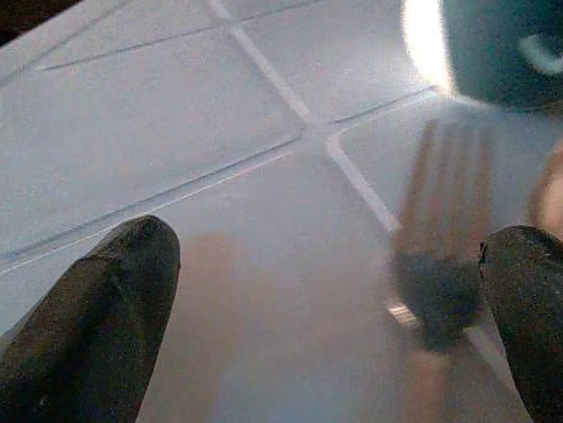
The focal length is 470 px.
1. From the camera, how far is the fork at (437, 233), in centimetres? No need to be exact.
12 centimetres.
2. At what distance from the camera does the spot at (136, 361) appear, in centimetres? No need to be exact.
8 centimetres.
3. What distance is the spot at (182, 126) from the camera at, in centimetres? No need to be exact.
16 centimetres.
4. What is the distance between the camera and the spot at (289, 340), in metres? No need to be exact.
0.10 metres.
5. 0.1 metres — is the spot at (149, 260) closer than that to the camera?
Yep.
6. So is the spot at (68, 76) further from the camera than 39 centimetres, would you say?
Nope.
